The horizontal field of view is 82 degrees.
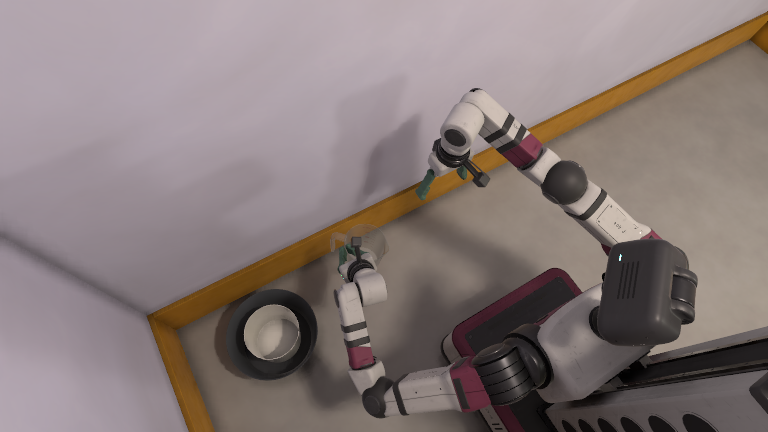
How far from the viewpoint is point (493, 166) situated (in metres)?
1.611

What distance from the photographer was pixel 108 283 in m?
0.955

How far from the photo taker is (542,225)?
1.547m

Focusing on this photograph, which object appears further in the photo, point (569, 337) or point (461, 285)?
point (461, 285)

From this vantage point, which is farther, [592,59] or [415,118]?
[592,59]

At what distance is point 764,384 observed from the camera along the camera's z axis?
0.490 m

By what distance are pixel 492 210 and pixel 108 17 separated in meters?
1.281

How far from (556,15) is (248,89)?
732 millimetres

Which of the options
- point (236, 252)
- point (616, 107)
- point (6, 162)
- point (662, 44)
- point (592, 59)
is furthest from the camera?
point (616, 107)

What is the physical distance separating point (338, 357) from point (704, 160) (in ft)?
5.143

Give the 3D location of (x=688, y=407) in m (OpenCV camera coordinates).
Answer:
(0.414, 0.260, 0.601)

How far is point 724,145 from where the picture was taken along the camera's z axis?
1.751 metres

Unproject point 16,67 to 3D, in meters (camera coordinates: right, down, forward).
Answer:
(-0.416, -0.168, 0.501)

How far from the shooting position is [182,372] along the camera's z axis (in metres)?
1.183

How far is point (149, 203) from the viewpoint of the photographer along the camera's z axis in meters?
0.811

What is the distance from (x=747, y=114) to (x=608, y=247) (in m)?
1.449

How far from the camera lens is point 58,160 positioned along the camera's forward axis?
63.2cm

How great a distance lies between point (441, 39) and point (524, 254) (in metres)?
0.868

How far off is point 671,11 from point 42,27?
1.568 metres

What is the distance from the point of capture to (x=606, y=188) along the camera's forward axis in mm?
1630

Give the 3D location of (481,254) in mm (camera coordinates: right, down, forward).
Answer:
(327, 129, 1485)

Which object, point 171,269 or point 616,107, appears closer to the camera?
point 171,269

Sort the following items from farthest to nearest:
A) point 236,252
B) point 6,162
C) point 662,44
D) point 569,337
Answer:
point 662,44
point 236,252
point 569,337
point 6,162
